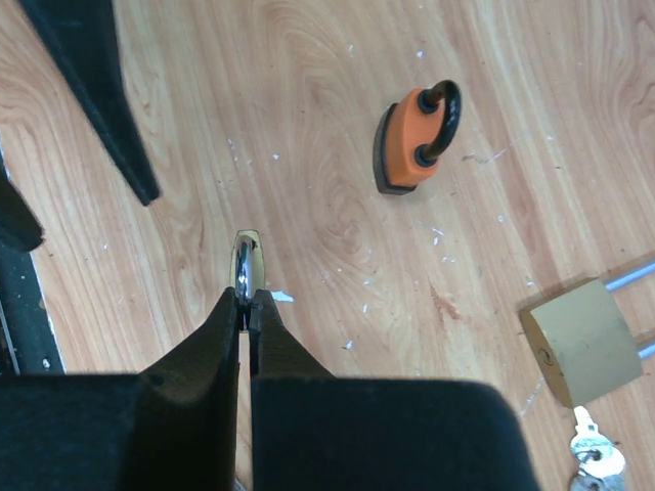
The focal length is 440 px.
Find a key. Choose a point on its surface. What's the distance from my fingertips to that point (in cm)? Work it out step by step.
Where the fingertips would meet: at (250, 301), depth ~ 14.9 cm
Key: at (590, 444), depth ~ 23.7 cm
Ahead = object depth - fingertip depth = 23.7 - 14.9 = 8.8 cm
Right of the fingertips ~ 18.1 cm
Down from the fingertips ~ 9.0 cm
Distance = sqrt(ahead**2 + right**2 + down**2) = sqrt(8.8**2 + 18.1**2 + 9.0**2) = 22.0 cm
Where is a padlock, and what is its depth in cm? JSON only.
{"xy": [590, 357], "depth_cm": 22.6}
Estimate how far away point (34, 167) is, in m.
0.231
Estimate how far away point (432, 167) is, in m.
0.200
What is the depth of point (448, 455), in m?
0.030
